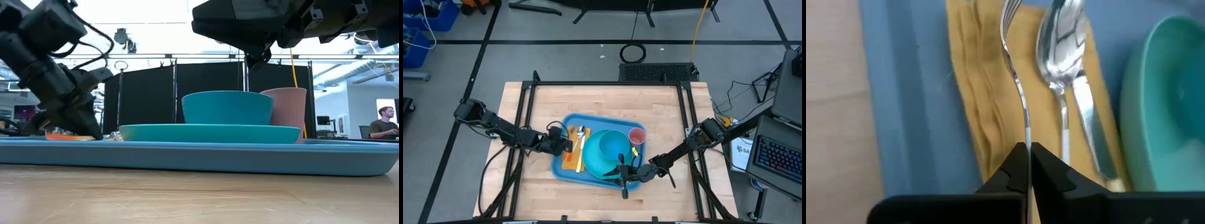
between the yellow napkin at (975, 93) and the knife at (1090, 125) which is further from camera the knife
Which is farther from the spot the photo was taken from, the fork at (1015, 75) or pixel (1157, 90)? pixel (1157, 90)
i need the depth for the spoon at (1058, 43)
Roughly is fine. 13 centimeters
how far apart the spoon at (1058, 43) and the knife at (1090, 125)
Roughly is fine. 6 centimeters
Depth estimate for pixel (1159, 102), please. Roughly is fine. 19 centimeters
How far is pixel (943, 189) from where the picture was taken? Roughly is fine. 10 centimeters
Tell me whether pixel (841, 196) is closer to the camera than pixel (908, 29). yes
